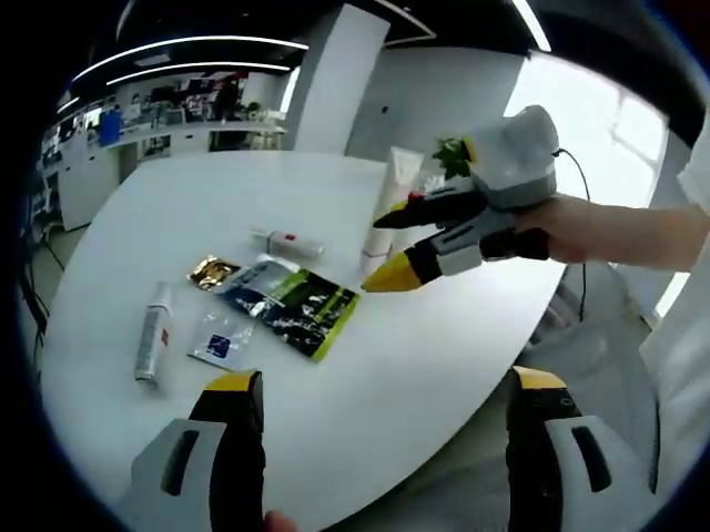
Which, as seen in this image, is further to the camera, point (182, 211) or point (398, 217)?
point (182, 211)

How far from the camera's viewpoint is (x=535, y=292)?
0.507 metres

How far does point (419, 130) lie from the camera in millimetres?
2491

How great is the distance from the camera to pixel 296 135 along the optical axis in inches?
88.09

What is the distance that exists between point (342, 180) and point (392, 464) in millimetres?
776

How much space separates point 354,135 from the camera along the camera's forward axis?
3.178 metres

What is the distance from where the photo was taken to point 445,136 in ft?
7.565

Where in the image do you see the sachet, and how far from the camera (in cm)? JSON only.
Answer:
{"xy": [220, 344], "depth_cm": 18.5}

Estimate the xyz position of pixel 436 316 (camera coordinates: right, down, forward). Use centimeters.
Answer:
(8.3, 6.1, 32.3)

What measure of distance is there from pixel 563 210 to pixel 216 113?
4257 millimetres

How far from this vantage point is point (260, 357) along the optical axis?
19.4cm

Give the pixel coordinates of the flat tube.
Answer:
(150, 345)

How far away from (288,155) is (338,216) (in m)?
0.635

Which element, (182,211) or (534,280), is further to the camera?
(534,280)

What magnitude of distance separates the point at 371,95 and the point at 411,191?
139.58 inches

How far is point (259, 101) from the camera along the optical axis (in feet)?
12.474

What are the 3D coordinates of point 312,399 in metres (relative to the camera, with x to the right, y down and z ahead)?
(-0.058, 0.111, 0.179)

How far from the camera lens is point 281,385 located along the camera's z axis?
0.590 ft

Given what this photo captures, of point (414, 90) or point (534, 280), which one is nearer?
point (534, 280)
